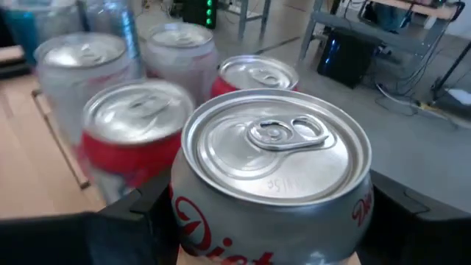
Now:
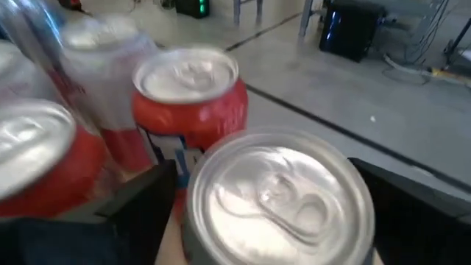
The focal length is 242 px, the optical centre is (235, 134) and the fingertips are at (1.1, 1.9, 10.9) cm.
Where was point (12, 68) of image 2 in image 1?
[122, 53]
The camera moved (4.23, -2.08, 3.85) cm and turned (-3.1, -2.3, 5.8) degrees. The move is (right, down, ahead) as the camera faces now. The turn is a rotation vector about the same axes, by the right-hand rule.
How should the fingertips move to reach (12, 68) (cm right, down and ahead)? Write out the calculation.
In image 1: (122, 53)
Lens distortion: small
With the camera's turn undone = (122, 53) rotated by (3.1, 2.3, -5.8) degrees = (123, 51)
Disparity in x = 123 - 12 = 111 px
Pixels from centre = 123 - 235 = -112 px
Depth = (focal length * move right - pixels from centre * move ahead) / disparity = (242 * 4.23 - (-112) * 3.85) / 111 = (1023.66 - (-431.2)) / 111 = 1454.86 / 111 = 13.1 cm
Right of the camera = (x - centre x) * depth / focal length = (12 - 235) * 13.1 / 242 = -12.1 cm
Down from the camera = (y - centre y) * depth / focal length = (68 - 134) * 13.1 / 242 = -3.6 cm
Offset = (right, down, depth) - fingertips = (-12.1, -3.6, 13.1) - (1.1, 1.9, 10.9) = (-13.2, -5.5, 2.2) cm
Is that point where the fingertips would close? no
